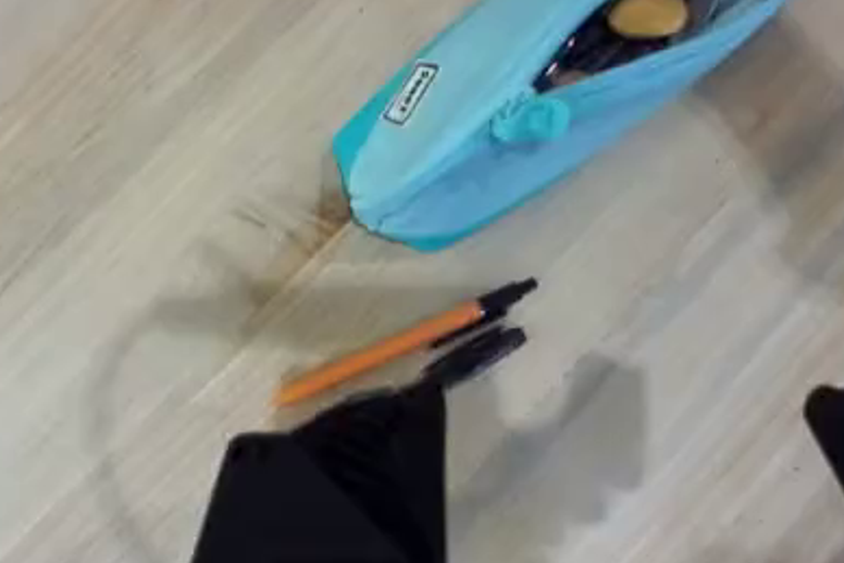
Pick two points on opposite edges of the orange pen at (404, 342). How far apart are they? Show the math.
True size ≈ 14.5 cm
Opposite edges: (275, 397), (534, 289)
Size in pixels = √((534 − 275)² + (397 − 289)²) = 281 px
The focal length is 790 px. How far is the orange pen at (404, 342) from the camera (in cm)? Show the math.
Depth = focal length × true size / size in pixels = 790 × 14.5 / 281 = 40.8 cm
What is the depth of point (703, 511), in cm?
43.2
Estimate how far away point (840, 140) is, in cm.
45.0
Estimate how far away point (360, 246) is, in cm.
40.9
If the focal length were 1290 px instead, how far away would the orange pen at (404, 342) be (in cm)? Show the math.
Depth = focal length × true size / size in pixels = 1290 × 14.5 / 281 = 66.6 cm
